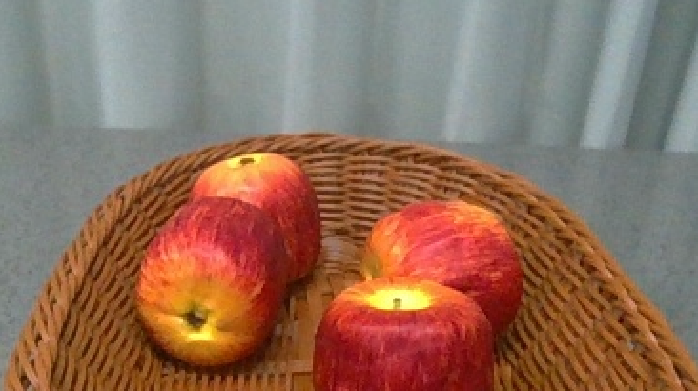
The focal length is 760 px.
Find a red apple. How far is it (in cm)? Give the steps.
Position in the image: (210, 285)
Opposite edges: (211, 199), (211, 365)
Size in pixels = 365 - 199 = 166 px
Physical size ≈ 7.3 cm
Distance = focal length · physical size / size in pixels = 760 · 7.3 / 166 = 33.4 cm
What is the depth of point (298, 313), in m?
0.391
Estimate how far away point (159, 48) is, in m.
0.654
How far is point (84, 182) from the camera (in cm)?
56.5
